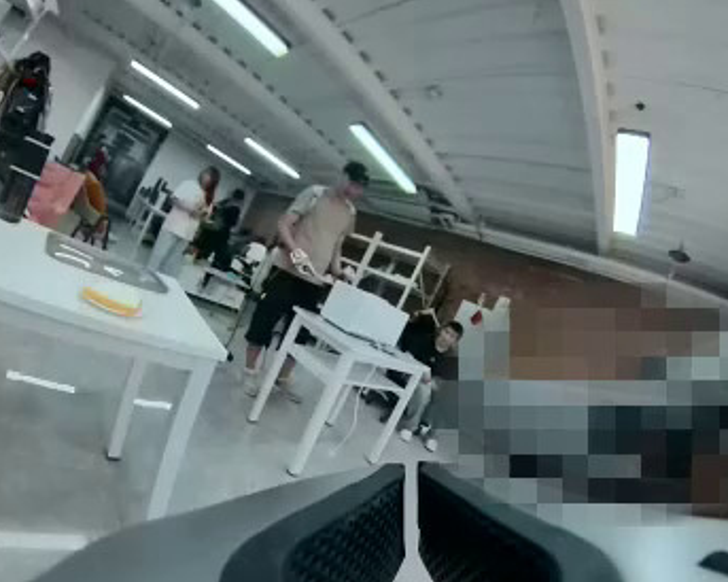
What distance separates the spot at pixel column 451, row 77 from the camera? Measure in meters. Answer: 2.31
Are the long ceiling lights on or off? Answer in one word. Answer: On
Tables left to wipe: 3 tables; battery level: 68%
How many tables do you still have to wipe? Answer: 3 tables
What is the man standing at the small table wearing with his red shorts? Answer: His shorts are black, with a beige shirt.
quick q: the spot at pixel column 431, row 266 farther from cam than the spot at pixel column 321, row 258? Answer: yes
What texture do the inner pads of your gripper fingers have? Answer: Dark, ridged texture
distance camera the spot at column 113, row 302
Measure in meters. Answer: 0.57
